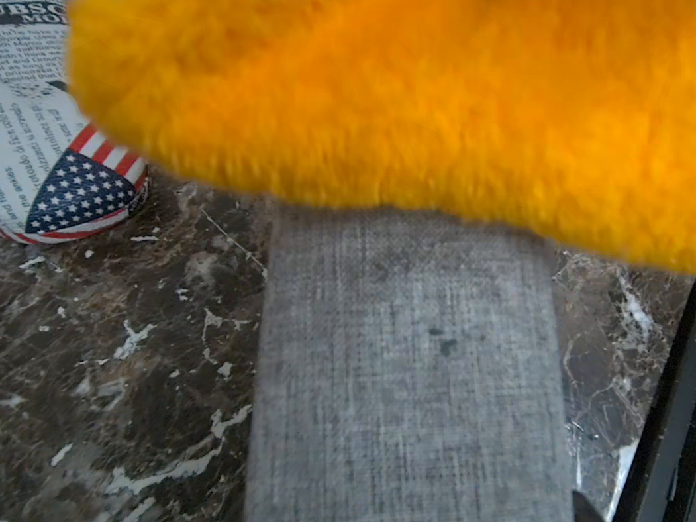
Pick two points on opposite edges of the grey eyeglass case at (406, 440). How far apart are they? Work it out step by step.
True size ≈ 5.5 cm
Opposite edges: (251, 433), (567, 448)
Apparent size = √((567 - 251)² + (448 - 433)²) = 316 px
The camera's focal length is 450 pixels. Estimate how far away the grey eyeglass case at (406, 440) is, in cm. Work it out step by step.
Depth = focal length · true size / apparent size = 450 · 5.5 / 316 = 7.8 cm
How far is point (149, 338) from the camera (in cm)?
17.2
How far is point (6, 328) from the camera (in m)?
0.17
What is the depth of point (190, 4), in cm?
5.9
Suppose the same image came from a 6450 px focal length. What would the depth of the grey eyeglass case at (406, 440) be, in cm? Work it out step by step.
Depth = focal length · true size / apparent size = 6450 · 5.5 / 316 = 112.3 cm
